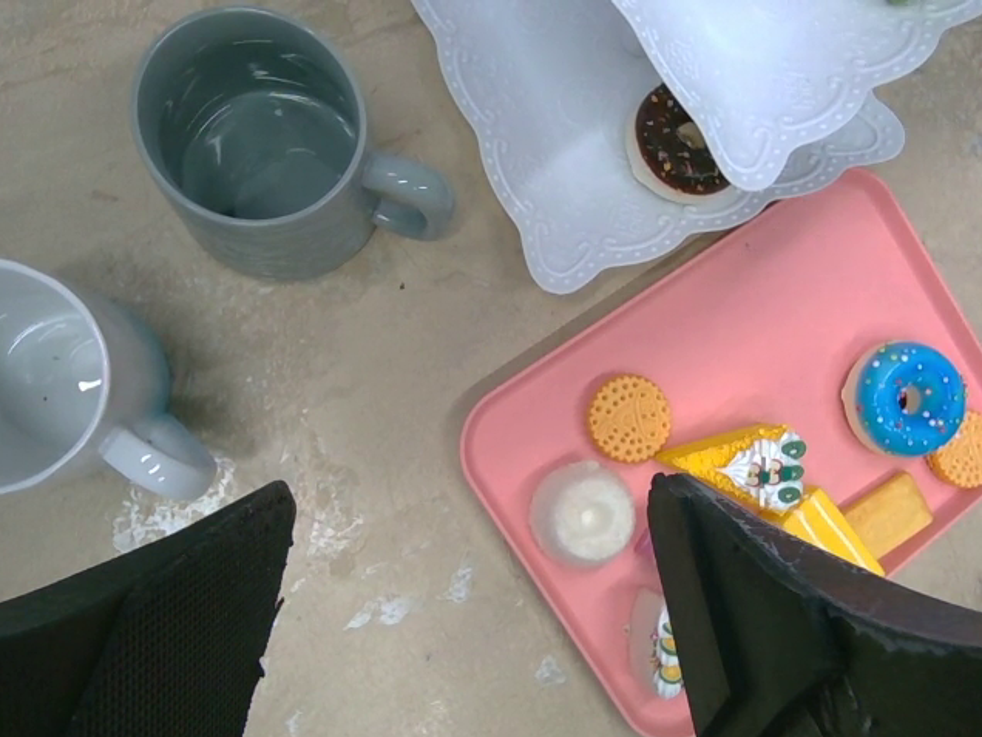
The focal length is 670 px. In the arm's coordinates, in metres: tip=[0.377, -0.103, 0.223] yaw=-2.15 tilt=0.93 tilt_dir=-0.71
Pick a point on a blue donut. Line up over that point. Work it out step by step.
Blue donut: at (908, 382)
Where the gripper would land: (432, 459)
Gap right in the image ≈ 0.268 m
Gap up in the image ≈ 0.044 m
Image right, in the arm's axes = (cos(yaw), sin(yaw)) = (cos(-2.15), sin(-2.15)) = (-0.547, -0.837)
Image up, in the arm's axes = (-sin(yaw), cos(yaw)) = (0.837, -0.547)
Move = gap right · image right + gap up · image up = 0.268 · (-0.547, -0.837) + 0.044 · (0.837, -0.547) = (-0.110, -0.248) m
New position = tip + move = (0.377, -0.103) + (-0.110, -0.248) = (0.267, -0.351) m
Length of the move = √((-0.110)² + (-0.248)²) = 0.271 m
Lined up before the move (within 0.02 m)? 0.271 ≥ 0.02, so no
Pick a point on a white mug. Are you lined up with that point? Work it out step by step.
White mug: at (13, 371)
Where the gripper would land: (432, 459)
Gap right in the image ≈ -0.198 m
Gap up in the image ≈ 0.041 m
Image right, in the arm's axes = (cos(yaw), sin(yaw)) = (cos(-2.15), sin(-2.15)) = (-0.547, -0.837)
Image up, in the arm's axes = (-sin(yaw), cos(yaw)) = (0.837, -0.547)
Move = gap right · image right + gap up · image up = -0.198 · (-0.547, -0.837) + 0.041 · (0.837, -0.547) = (0.143, 0.143) m
New position = tip + move = (0.377, -0.103) + (0.143, 0.143) = (0.520, 0.040) m
Length of the move = √(0.143² + 0.143²) = 0.202 m
Lined up (within 0.02 m)? 0.202 ≥ 0.02, so no
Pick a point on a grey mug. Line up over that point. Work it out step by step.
Grey mug: at (281, 192)
Where the gripper would land: (432, 459)
Gap right in the image ≈ -0.081 m
Gap up in the image ≈ 0.136 m
Image right, in the arm's axes = (cos(yaw), sin(yaw)) = (cos(-2.15), sin(-2.15)) = (-0.547, -0.837)
Image up, in the arm's axes = (-sin(yaw), cos(yaw)) = (0.837, -0.547)
Move = gap right · image right + gap up · image up = -0.081 · (-0.547, -0.837) + 0.136 · (0.837, -0.547) = (0.158, -0.007) m
New position = tip + move = (0.377, -0.103) + (0.158, -0.007) = (0.535, -0.110) m
Length of the move = √(0.158² + (-0.007)²) = 0.158 m
Lined up before the move (within 0.02 m)? 0.158 ≥ 0.02, so no
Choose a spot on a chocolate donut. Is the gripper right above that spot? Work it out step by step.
Chocolate donut: at (667, 146)
Where the gripper would land: (432, 459)
Gap right in the image ≈ 0.118 m
Gap up in the image ≈ 0.165 m
Image right, in the arm's axes = (cos(yaw), sin(yaw)) = (cos(-2.15), sin(-2.15)) = (-0.547, -0.837)
Image up, in the arm's axes = (-sin(yaw), cos(yaw)) = (0.837, -0.547)
Move = gap right · image right + gap up · image up = 0.118 · (-0.547, -0.837) + 0.165 · (0.837, -0.547) = (0.074, -0.189) m
New position = tip + move = (0.377, -0.103) + (0.074, -0.189) = (0.451, -0.292) m
Length of the move = √(0.074² + (-0.189)²) = 0.203 m
Lined up (within 0.02 m)? 0.203 ≥ 0.02, so no
